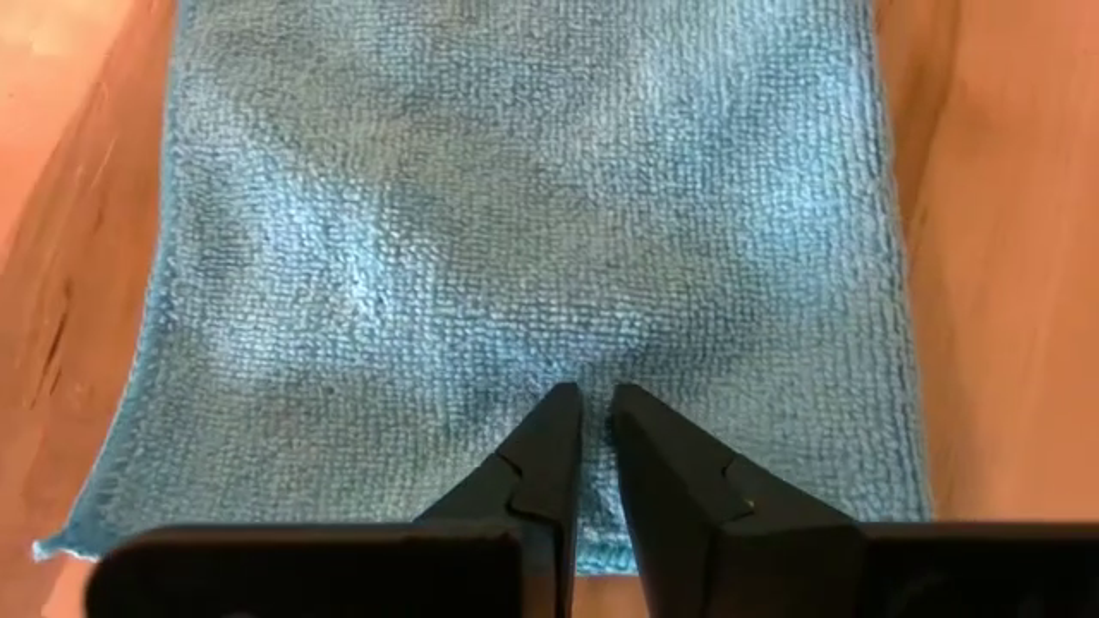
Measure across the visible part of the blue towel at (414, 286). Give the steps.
Actual span ≈ 15.4 cm
Edges: (151, 286), (902, 286)
Span in the image = 902 - 151 = 751 px
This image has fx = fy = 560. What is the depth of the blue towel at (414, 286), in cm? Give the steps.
Depth = focal length · actual span / span in the image = 560 · 15.4 / 751 = 11.5 cm
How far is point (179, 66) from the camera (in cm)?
12.2
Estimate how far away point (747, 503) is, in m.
0.06
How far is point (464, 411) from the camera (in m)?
0.11
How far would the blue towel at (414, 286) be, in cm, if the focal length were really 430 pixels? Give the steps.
Depth = focal length · actual span / span in the image = 430 · 15.4 / 751 = 8.8 cm
